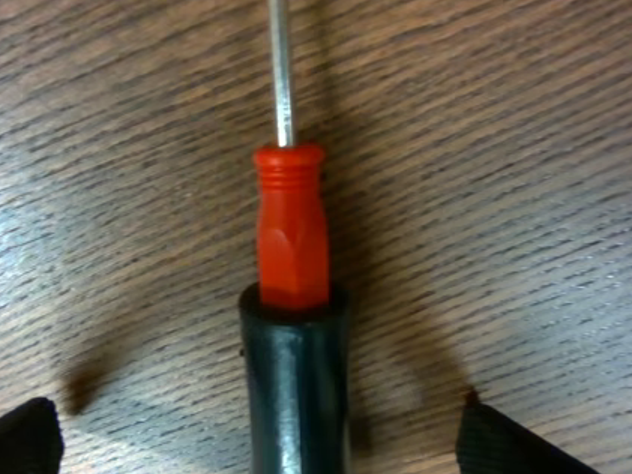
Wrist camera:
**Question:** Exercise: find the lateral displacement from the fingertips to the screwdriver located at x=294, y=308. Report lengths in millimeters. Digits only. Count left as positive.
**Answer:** -6

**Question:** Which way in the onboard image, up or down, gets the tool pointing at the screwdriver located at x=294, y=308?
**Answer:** up

